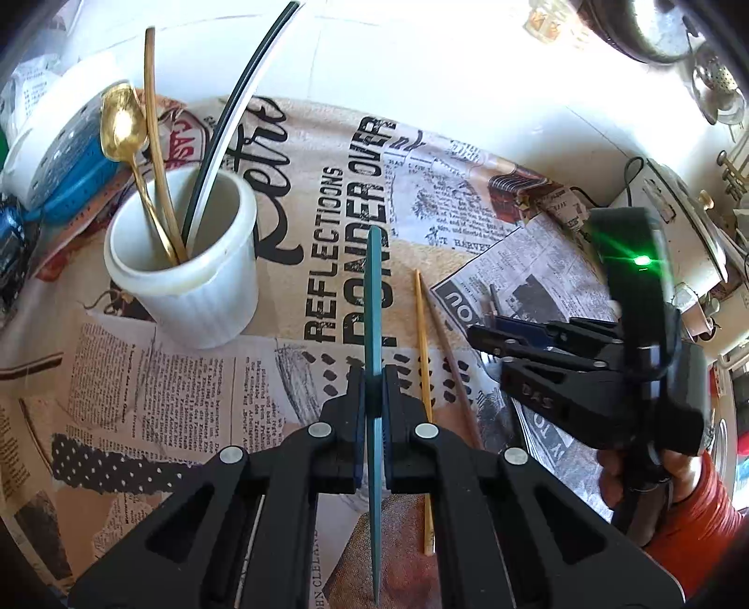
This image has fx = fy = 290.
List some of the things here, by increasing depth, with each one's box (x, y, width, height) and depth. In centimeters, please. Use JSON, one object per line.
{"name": "white plastic cup", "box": [104, 166, 154, 183], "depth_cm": 12.9}
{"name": "wooden stick", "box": [414, 269, 20, 287], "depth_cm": 14.5}
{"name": "wooden stick", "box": [419, 273, 64, 176], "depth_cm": 20.0}

